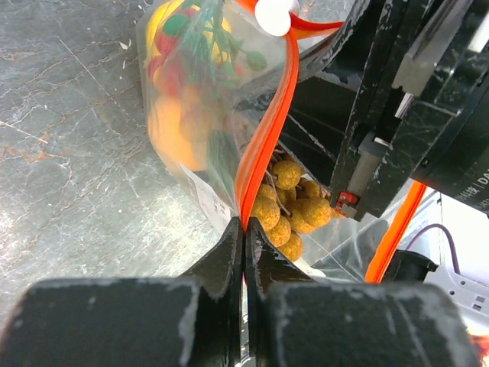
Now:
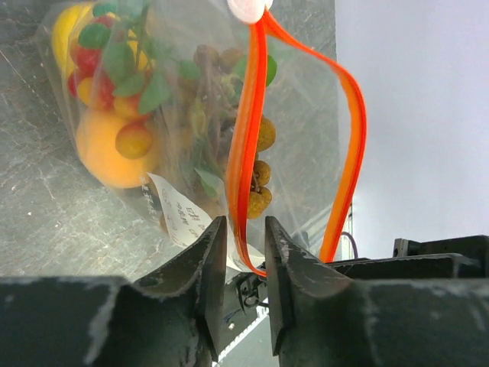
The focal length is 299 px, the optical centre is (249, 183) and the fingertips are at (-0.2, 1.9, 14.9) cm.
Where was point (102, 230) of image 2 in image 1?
[180, 224]
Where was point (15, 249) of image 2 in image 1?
[111, 242]
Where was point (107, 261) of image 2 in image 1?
[187, 252]
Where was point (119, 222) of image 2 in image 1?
[195, 216]
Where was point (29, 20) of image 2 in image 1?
[108, 39]
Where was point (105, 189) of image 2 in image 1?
[181, 186]
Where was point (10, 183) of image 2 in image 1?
[103, 185]
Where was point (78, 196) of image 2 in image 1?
[158, 194]
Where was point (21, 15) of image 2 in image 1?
[102, 36]
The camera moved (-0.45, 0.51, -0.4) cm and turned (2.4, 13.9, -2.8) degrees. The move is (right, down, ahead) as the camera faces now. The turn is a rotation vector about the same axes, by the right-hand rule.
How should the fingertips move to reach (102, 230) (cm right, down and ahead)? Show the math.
In image 1: (180, 224)
Lens distortion: small
Corrected for the turn = (180, 224) rotated by (-2.4, -13.9, 2.8) degrees = (94, 236)
Parallax in x = 94 − 102 = -8 px, too small to triangulate
Depth ≈ 32.2 cm
Right of the camera ≈ -16.0 cm
Down from the camera ≈ 5.2 cm
From the fingertips = (right, down, depth) − fingertips = (-16.0, 5.2, 32.2) − (-0.2, 1.9, 14.9) = (-15.8, 3.3, 17.3) cm
If I closed now, would that point be between the fingertips? no
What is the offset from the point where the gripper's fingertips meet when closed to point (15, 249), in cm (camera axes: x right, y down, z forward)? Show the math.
In image 1: (111, 242)
Lens distortion: small, but the parallax is too slight for a reliable depth
Depth ≈ 26.8 cm
Right of the camera ≈ -21.2 cm
Down from the camera ≈ 6.1 cm
From the fingertips = (right, down, depth) − fingertips = (-21.2, 6.1, 26.8) − (-0.2, 1.9, 14.9) = (-21.0, 4.2, 11.9) cm
If I closed now, would that point be between the fingertips? no
